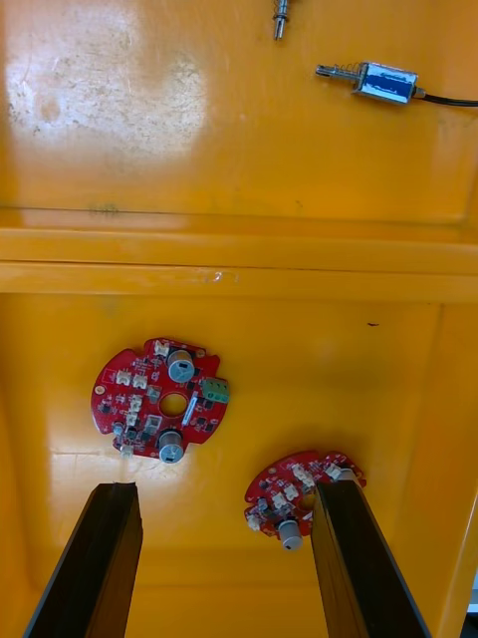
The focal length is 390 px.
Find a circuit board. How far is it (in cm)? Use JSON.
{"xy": [289, 488], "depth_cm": 28.6}
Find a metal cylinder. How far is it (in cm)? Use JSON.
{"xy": [289, 534], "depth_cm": 29.4}
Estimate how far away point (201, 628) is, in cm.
31.3
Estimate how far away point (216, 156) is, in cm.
23.1
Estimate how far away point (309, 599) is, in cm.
33.1
